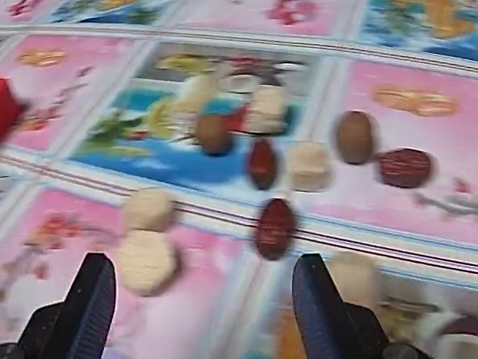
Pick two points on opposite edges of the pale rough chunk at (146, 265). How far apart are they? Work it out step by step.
True size ≈ 2.9 cm
Edge pixels: (146, 230), (146, 295)
Size in pixels = 295 - 230 = 65 px
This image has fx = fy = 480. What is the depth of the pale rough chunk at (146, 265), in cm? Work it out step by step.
Depth = focal length · true size / size in pixels = 480 · 2.9 / 65 = 21.4 cm
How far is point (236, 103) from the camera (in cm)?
28.9
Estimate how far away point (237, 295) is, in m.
0.197
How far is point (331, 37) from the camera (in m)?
0.323
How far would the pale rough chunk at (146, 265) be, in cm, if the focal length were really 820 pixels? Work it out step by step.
Depth = focal length · true size / size in pixels = 820 · 2.9 / 65 = 36.6 cm
